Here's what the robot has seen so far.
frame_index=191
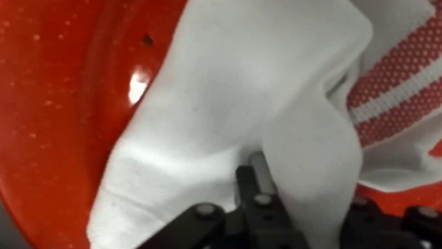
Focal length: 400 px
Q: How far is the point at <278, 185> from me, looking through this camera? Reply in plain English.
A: Roughly 13.4 cm.
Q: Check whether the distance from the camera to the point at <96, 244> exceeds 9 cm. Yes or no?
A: yes
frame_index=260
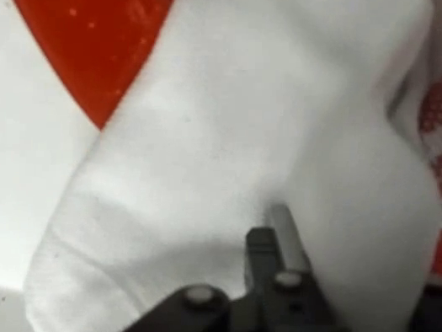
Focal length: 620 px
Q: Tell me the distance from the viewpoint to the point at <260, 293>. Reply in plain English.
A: About 12.5 cm.
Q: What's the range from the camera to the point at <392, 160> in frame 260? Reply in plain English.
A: Maybe 13.1 cm.
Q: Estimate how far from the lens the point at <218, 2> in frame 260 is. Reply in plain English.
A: Estimated at 14.9 cm.
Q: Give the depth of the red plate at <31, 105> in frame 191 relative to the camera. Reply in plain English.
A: Roughly 14.3 cm from the viewpoint.
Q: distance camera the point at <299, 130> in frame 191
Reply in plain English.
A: Roughly 13.6 cm.
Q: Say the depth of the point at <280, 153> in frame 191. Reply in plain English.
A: Around 13.7 cm.
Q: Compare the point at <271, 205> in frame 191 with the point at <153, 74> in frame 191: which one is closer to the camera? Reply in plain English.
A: The point at <271, 205> in frame 191 sits closer.
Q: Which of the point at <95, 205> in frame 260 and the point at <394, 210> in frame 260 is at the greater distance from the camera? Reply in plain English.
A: Looks like the point at <95, 205> in frame 260.
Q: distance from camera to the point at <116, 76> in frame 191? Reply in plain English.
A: Its depth is about 15.5 cm.
